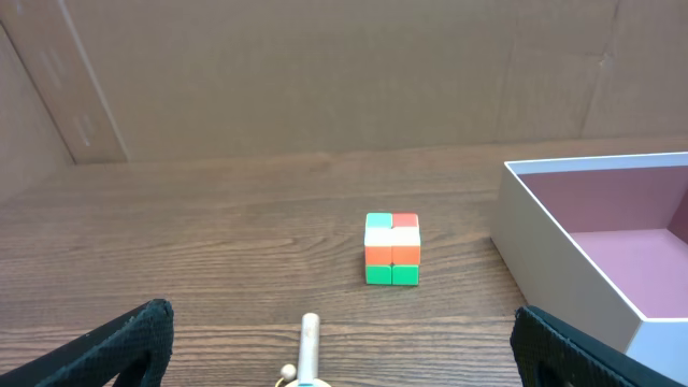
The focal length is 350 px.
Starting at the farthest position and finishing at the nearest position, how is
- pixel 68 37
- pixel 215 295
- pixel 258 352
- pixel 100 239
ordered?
pixel 68 37 → pixel 100 239 → pixel 215 295 → pixel 258 352

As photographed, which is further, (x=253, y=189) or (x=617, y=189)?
(x=253, y=189)

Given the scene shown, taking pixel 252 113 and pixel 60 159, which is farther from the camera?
pixel 60 159

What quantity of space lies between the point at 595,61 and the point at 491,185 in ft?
0.877

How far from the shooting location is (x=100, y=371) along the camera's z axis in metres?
0.067

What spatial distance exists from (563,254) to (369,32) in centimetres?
40.3

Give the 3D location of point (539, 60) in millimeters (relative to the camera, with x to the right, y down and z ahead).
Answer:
(294, -204, 528)

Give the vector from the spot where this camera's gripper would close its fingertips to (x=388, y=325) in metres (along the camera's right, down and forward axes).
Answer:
(0.036, 0.075, 0.195)

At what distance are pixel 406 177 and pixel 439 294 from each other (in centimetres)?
22.7

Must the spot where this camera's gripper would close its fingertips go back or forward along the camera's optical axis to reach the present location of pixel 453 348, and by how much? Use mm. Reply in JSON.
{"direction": "forward", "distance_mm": 173}

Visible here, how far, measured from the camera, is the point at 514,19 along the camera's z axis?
19.68 inches

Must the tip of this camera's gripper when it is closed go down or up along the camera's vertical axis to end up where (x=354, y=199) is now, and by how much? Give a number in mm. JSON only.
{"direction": "up", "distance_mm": 27}

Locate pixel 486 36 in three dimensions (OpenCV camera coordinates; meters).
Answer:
(0.207, -0.234, 0.511)

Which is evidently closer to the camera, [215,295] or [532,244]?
[532,244]

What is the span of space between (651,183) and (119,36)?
70.7 centimetres

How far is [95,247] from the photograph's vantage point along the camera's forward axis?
416mm

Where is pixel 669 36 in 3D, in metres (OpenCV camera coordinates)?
(0.475, -0.233, 0.510)

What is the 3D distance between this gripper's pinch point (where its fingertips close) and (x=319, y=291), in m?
0.242

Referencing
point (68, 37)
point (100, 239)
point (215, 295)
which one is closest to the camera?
point (215, 295)

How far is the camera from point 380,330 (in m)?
0.287

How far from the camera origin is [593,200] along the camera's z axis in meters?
0.356

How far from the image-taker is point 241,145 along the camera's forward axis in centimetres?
60.6

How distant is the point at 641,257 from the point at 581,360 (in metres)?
0.362

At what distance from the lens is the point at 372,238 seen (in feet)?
1.033

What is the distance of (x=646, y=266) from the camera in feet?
1.072

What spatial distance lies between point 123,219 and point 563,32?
679 millimetres

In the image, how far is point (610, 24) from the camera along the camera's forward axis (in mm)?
502
